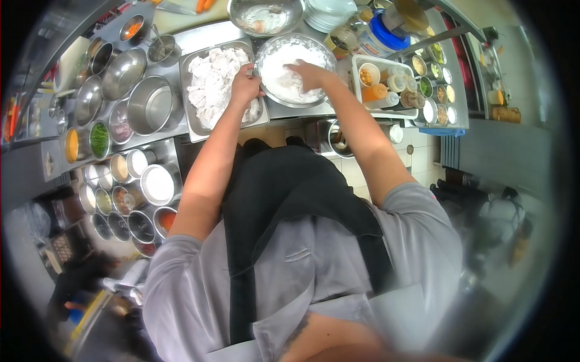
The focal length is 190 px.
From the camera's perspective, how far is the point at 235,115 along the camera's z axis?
417 mm

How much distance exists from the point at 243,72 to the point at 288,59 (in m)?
0.197

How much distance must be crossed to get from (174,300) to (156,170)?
0.560 metres

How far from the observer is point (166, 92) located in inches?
22.11

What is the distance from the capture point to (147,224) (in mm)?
683

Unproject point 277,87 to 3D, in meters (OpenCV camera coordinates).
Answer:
(-0.014, -0.282, 0.565)

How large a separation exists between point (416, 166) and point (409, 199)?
197.7 centimetres

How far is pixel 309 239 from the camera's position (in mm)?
224

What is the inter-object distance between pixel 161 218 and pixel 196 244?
526mm

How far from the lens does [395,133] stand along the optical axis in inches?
52.83

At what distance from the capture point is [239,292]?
166mm

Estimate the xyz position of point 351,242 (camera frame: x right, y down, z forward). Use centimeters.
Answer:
(8.2, 8.3, 20.0)

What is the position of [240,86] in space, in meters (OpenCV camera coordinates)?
(-0.105, -0.218, 0.426)

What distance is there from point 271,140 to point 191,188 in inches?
41.63

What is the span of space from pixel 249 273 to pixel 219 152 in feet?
0.963

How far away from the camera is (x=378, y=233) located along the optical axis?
0.640 feet

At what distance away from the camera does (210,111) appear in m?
0.562

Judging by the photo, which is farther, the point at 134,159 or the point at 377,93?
the point at 134,159

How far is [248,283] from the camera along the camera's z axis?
17.5cm
